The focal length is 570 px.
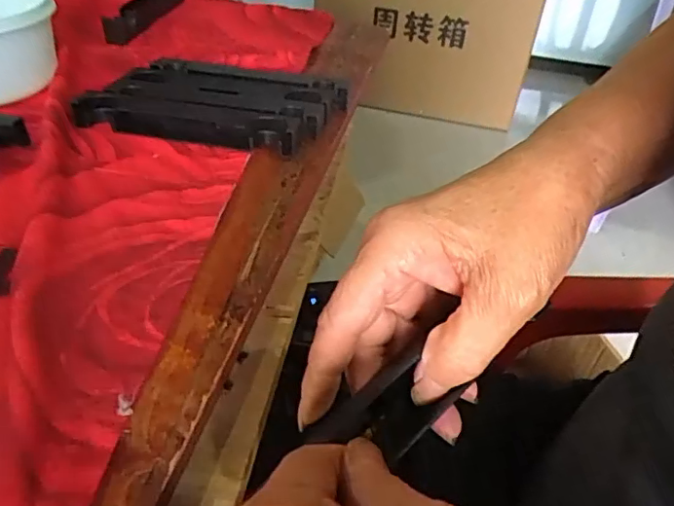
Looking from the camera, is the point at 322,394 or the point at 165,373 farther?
the point at 165,373

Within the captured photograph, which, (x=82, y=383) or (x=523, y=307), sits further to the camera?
(x=82, y=383)

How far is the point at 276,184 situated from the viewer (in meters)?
0.450

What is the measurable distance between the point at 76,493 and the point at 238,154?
0.292 m

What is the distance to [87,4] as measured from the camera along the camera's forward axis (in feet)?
2.328

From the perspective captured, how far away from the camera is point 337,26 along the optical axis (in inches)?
29.03

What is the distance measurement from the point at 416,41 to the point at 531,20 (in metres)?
0.924

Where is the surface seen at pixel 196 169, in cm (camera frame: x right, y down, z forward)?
(-11.2, -6.6, 45.3)

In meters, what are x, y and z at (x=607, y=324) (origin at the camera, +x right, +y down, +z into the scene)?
(0.183, 0.048, 0.385)

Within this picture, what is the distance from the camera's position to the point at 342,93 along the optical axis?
0.545 meters

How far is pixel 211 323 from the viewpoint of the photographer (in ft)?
1.090

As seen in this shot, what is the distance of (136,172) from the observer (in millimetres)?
448

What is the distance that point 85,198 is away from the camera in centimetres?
41.9

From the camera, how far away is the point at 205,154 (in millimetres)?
475

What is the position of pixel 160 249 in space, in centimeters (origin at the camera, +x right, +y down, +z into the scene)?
(-11.7, -0.2, 37.5)

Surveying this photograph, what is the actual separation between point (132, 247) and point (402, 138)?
4.181ft

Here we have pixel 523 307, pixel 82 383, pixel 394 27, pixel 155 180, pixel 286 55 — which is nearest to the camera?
pixel 523 307

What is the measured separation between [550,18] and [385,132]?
3.653 ft

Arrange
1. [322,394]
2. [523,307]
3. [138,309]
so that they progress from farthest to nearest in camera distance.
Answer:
1. [138,309]
2. [322,394]
3. [523,307]

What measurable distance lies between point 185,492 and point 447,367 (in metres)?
0.145

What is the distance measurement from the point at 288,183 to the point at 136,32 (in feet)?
1.173

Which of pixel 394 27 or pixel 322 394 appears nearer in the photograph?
pixel 322 394

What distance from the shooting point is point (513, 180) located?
8.52 inches
